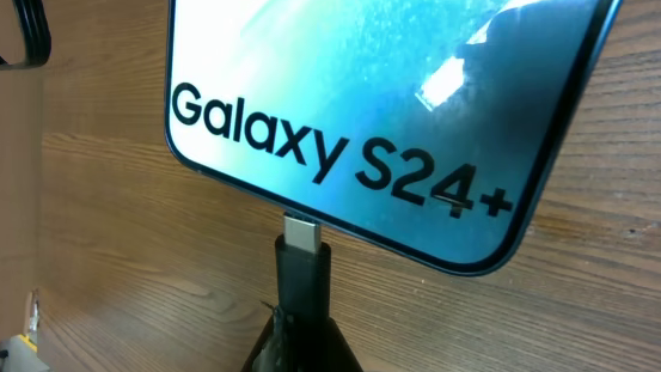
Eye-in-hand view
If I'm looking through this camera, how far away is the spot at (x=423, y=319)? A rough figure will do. About 12 in.
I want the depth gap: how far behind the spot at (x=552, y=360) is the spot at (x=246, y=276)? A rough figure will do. About 6 in.
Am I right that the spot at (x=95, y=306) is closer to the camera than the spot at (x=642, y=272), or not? No.
